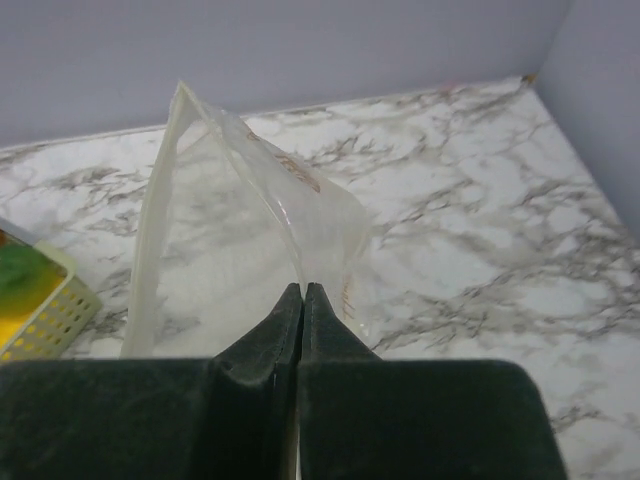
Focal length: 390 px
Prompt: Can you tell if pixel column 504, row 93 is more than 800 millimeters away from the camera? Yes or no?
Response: no

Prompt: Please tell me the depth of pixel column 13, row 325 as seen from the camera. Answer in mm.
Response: about 389 millimeters

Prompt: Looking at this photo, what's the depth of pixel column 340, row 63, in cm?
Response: about 58.7 centimeters

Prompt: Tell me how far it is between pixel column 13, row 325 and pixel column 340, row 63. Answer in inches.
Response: about 20.7 inches

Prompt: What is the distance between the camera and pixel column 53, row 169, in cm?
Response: about 57.0 centimeters

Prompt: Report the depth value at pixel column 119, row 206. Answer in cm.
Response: about 53.5 centimeters

